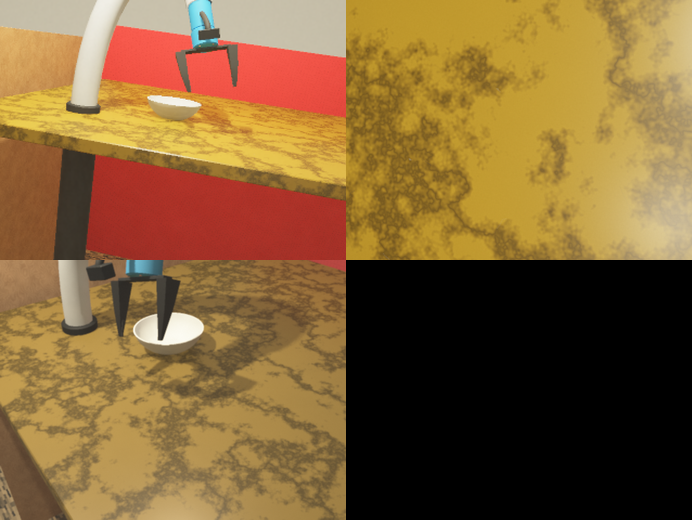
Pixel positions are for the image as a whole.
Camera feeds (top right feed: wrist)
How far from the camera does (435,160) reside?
0.829 feet

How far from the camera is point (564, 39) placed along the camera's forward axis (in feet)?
0.762

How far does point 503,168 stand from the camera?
240mm

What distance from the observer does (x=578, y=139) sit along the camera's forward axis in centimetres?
22.8

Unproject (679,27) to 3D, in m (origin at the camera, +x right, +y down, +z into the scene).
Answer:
(0.078, -0.050, 0.215)

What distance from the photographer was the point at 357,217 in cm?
26.7

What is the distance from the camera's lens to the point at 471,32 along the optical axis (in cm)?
24.9

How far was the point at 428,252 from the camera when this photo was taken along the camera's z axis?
0.252m

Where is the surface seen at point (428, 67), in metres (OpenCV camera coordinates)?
(-0.051, -0.036, 0.256)

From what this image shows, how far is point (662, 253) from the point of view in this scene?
0.700ft

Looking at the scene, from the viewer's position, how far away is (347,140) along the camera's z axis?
27.1 cm

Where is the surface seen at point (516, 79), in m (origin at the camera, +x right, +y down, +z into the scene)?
(-0.001, -0.027, 0.240)
